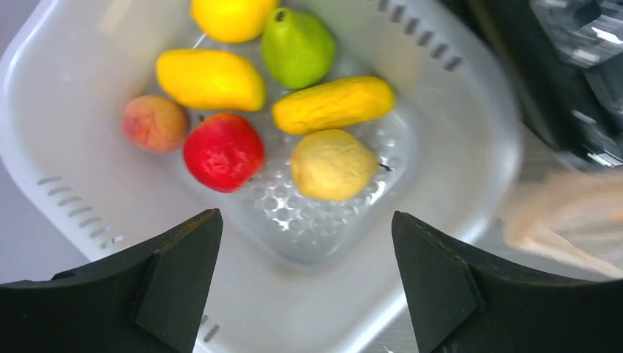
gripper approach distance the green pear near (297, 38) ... 18 cm.
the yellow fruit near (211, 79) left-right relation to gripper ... Left.
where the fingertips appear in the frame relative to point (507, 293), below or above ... Above.
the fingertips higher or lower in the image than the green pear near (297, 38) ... Lower.
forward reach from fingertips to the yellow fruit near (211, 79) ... 19 cm.
